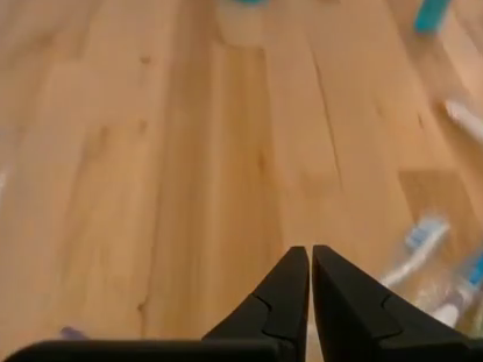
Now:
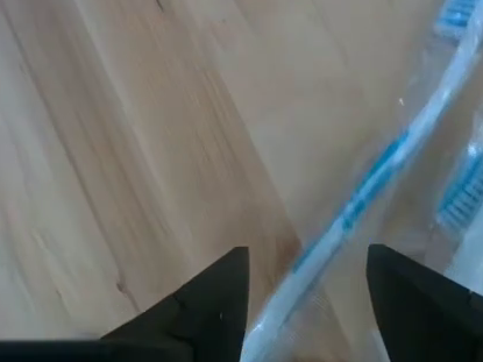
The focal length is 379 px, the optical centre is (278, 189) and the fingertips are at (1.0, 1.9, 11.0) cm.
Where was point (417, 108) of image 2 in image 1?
[389, 270]
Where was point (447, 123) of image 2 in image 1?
[404, 285]
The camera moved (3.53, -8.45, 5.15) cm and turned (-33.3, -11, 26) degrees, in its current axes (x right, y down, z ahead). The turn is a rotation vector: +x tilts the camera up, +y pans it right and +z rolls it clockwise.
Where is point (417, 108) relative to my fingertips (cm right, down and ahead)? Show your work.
In image 1: (389, 270)
Lens distortion: small
With the camera's turn undone = (389, 270) rotated by (33.3, 11, -26) degrees = (462, -44)
Parallax in y = -44 - 108 = -152 px
Pixels from centre = -44 - 189 = -233 px
Depth = (focal length * move down - pixels from centre * move ahead) / parallax = (379 * (-8.45) - (-233) * 5.15) / (-152) = (-3202.55 - (-1199.95)) / (-152) = -2002.6 / (-152) = 13.2 cm
Right of the camera = (x - centre x) * depth / focal length = (417 - 278) * 13.2 / 379 = 4.8 cm
Down from the camera = (y - centre y) * depth / focal length = (108 - 189) * 13.2 / 379 = -2.8 cm
Offset = (right, down, depth) - fingertips = (4.8, -2.8, 13.2) - (1.0, 1.9, 11.0) = (3.8, -4.7, 2.2) cm
Would closing now pinch that exact spot? no
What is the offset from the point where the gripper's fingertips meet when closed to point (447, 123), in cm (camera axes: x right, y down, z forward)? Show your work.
In image 1: (404, 285)
Lens distortion: small
With the camera's turn undone = (404, 285) rotated by (33.3, 11, -26) degrees = (484, -35)
Parallax in y = -35 - 123 = -158 px
Pixels from centre = -35 - 189 = -224 px
Depth = (focal length * move down - pixels from centre * move ahead) / parallax = (379 * (-8.45) - (-224) * 5.15) / (-158) = (-3202.55 - (-1153.6)) / (-158) = -2048.95 / (-158) = 13.0 cm
Right of the camera = (x - centre x) * depth / focal length = (447 - 278) * 13.0 / 379 = 5.8 cm
Down from the camera = (y - centre y) * depth / focal length = (123 - 189) * 13.0 / 379 = -2.3 cm
Offset = (right, down, depth) - fingertips = (5.8, -2.3, 13.0) - (1.0, 1.9, 11.0) = (4.8, -4.2, 2.0) cm
Would closing now pinch that exact spot? no
